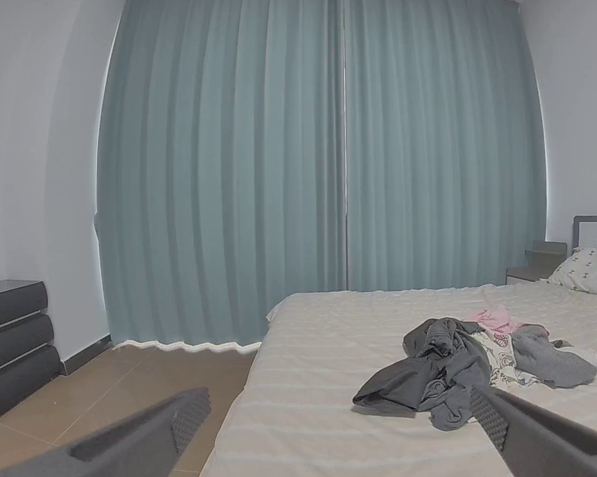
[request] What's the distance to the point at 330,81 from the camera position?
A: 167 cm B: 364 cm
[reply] A
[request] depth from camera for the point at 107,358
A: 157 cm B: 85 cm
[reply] A
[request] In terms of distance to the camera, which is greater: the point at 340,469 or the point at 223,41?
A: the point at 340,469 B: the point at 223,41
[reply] B
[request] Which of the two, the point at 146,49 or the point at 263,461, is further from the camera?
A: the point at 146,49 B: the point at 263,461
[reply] A
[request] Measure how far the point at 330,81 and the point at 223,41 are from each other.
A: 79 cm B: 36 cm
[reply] A
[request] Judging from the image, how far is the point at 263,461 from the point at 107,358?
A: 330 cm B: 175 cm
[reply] B
